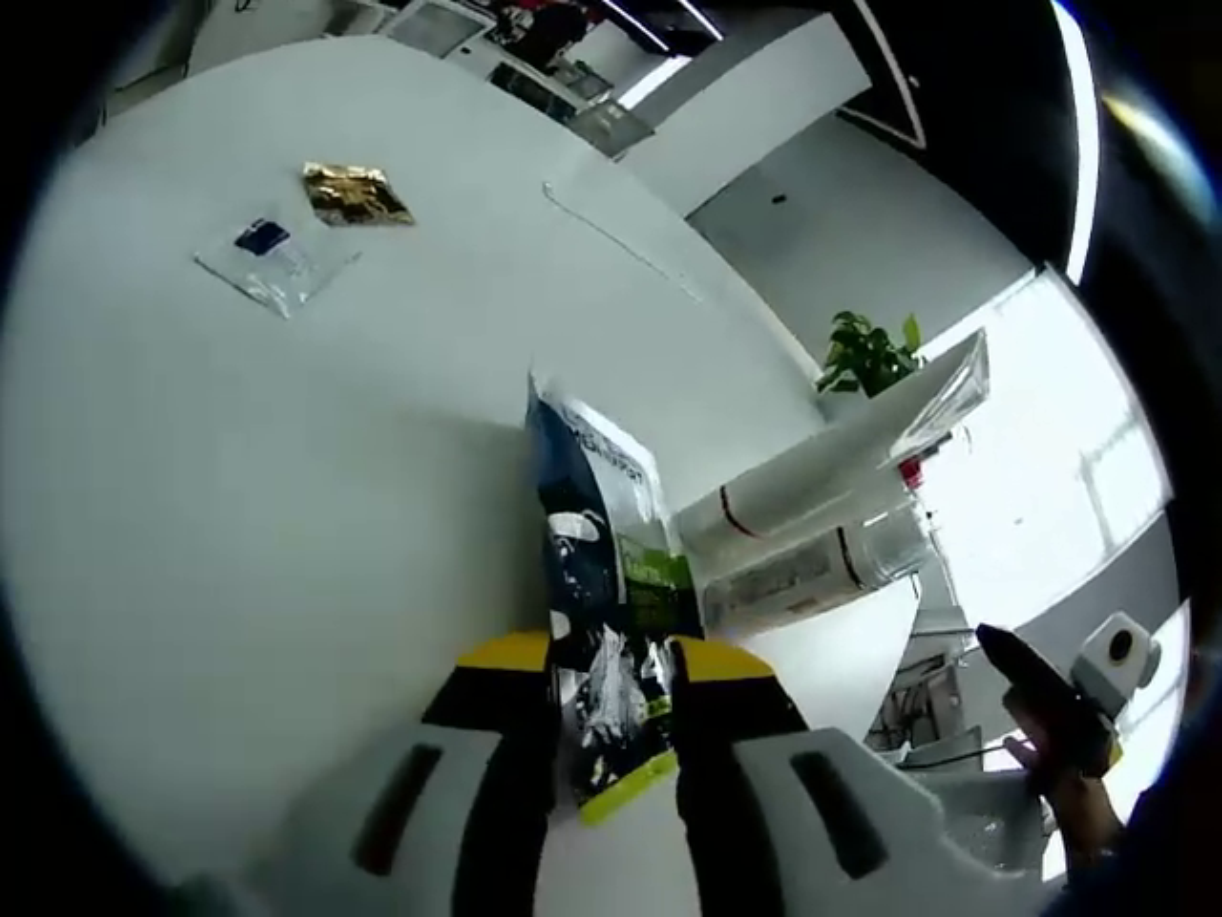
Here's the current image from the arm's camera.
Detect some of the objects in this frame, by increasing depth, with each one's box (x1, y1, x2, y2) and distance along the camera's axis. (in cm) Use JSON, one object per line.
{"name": "clear plastic packet", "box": [527, 380, 703, 823], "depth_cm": 13.2}
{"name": "gold foil wrapper", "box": [302, 162, 414, 225], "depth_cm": 14.8}
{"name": "white cylindrical container", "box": [703, 497, 934, 638], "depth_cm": 15.3}
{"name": "white cylindrical container", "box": [678, 332, 987, 558], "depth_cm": 17.0}
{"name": "green potted plant", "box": [817, 311, 922, 397], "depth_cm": 84.4}

